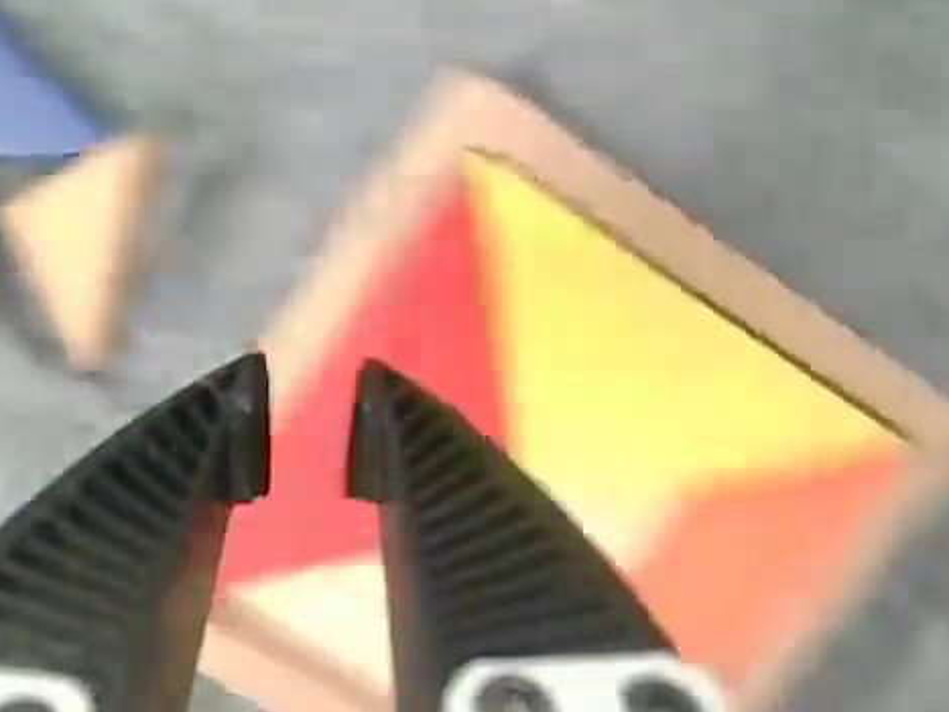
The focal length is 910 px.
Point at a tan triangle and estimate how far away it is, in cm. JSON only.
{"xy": [72, 228], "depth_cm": 16.3}
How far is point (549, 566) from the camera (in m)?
0.090
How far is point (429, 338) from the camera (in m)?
0.163
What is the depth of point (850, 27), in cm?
16.3
